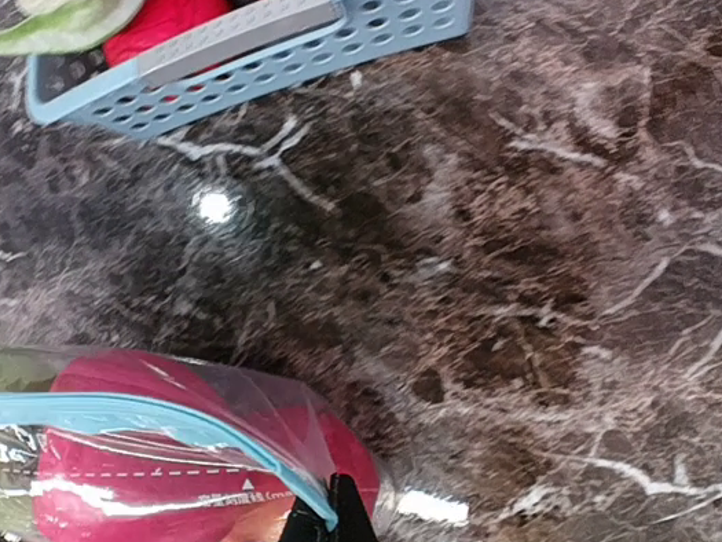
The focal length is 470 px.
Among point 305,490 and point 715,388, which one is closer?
point 305,490

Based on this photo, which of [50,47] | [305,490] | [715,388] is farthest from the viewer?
[715,388]

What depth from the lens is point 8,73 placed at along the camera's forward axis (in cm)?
27.8

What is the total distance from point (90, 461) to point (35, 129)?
279 millimetres

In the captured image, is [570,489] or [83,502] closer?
[83,502]

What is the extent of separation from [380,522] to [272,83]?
225mm

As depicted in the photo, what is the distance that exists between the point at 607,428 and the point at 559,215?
0.342 ft

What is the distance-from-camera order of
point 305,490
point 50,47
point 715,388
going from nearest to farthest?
point 305,490 < point 50,47 < point 715,388

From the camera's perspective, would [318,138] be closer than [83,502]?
No

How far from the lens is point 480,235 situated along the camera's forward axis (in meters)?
0.212

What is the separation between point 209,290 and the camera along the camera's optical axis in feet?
0.771

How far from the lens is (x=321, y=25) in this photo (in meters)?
0.170

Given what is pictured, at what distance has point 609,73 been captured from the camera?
201 millimetres

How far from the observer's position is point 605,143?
20.1 cm

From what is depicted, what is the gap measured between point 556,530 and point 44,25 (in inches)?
12.59

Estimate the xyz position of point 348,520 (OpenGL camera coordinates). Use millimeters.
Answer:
(-2, -44, -75)

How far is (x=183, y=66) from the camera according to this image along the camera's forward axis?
157 mm

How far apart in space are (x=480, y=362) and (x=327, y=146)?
0.126 m

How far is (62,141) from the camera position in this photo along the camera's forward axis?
26.0 cm

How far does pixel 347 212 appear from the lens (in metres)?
0.223

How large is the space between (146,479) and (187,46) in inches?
5.60

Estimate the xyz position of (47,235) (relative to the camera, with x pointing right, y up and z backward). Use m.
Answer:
(-0.204, 0.022, -0.260)

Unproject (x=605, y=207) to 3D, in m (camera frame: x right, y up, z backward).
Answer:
(0.116, 0.029, -0.201)
